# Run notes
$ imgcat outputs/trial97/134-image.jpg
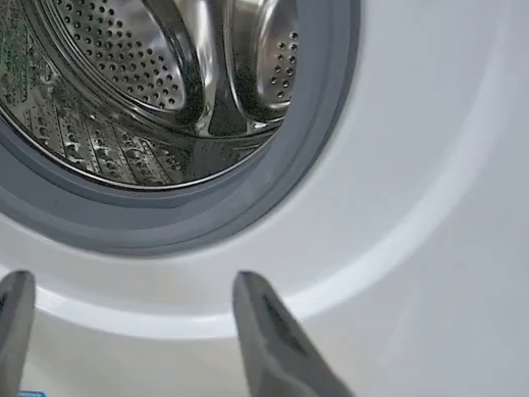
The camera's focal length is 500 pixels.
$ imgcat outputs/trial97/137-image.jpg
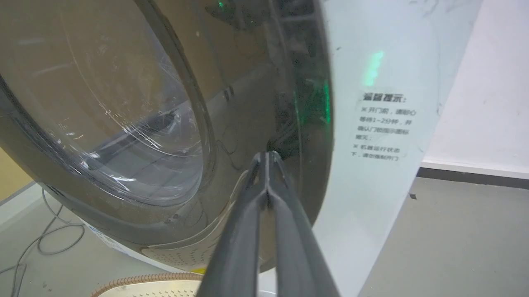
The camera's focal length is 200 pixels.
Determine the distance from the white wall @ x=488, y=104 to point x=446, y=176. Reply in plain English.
A string stretched from the white wall @ x=488, y=104 to point x=446, y=176 would measure 27.2 centimeters.
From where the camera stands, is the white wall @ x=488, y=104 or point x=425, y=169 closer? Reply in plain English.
For the white wall @ x=488, y=104 versus point x=425, y=169, closer to the camera is the white wall @ x=488, y=104.
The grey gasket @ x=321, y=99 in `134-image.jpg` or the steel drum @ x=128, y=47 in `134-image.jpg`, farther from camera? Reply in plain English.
Of the grey gasket @ x=321, y=99 in `134-image.jpg` and the steel drum @ x=128, y=47 in `134-image.jpg`, the one with the larger depth is the steel drum.
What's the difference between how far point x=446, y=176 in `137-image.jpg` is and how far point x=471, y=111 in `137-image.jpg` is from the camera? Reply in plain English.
The range offset of point x=446, y=176 in `137-image.jpg` beyond point x=471, y=111 in `137-image.jpg` is 12.8 centimeters.
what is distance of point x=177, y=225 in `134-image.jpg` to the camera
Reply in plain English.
Point x=177, y=225 in `134-image.jpg` lies at roughly 38.7 centimeters from the camera.
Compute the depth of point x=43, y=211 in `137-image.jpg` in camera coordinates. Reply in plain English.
Relative to the camera, point x=43, y=211 in `137-image.jpg` sits at a depth of 71.5 centimeters.
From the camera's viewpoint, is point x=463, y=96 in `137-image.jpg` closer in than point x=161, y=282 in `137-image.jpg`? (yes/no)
No
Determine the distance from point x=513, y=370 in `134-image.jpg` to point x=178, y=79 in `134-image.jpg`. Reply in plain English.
Between point x=513, y=370 in `134-image.jpg` and point x=178, y=79 in `134-image.jpg`, the distance is 53.3 centimeters.
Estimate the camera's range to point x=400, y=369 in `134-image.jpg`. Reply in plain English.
From the lens, point x=400, y=369 in `134-image.jpg` is about 40.3 centimeters away.
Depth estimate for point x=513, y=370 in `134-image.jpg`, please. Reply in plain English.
Looking through the camera, point x=513, y=370 in `134-image.jpg` is about 38.7 centimeters away.
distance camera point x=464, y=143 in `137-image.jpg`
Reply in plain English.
The image puts point x=464, y=143 in `137-image.jpg` at a depth of 60.6 centimeters.
